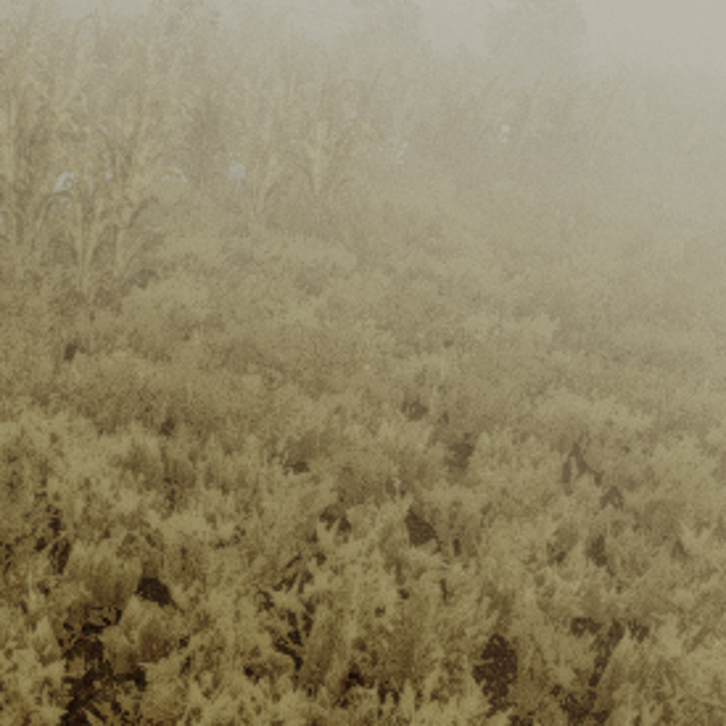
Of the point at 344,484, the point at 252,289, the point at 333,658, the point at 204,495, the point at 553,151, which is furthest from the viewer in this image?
the point at 553,151

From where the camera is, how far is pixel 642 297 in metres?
9.12

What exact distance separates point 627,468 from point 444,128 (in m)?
8.14

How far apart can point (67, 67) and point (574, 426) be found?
8128 millimetres

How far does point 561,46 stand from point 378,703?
2253 cm

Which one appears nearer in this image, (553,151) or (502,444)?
(502,444)

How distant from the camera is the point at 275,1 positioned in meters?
34.1

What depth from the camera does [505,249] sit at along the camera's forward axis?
985 centimetres

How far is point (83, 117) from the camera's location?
958cm

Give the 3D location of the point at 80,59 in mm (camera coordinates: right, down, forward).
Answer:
(-3726, -4019, 10532)

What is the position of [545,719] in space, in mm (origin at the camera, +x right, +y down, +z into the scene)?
(845, 1631, 4287)

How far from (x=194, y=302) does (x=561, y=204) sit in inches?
279

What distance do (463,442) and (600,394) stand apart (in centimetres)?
116

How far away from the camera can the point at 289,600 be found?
4.02m

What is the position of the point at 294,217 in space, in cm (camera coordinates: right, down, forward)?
(-75, -162, 903)

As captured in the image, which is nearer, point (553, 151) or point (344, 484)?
point (344, 484)

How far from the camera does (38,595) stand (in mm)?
3984

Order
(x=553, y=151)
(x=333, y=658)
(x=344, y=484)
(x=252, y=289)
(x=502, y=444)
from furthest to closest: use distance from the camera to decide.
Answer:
(x=553, y=151) → (x=252, y=289) → (x=502, y=444) → (x=344, y=484) → (x=333, y=658)

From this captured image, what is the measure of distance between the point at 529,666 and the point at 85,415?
3076 mm

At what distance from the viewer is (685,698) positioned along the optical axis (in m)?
4.24

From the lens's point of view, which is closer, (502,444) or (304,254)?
(502,444)

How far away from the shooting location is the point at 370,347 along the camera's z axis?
6.59 m

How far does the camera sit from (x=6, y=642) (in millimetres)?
3670
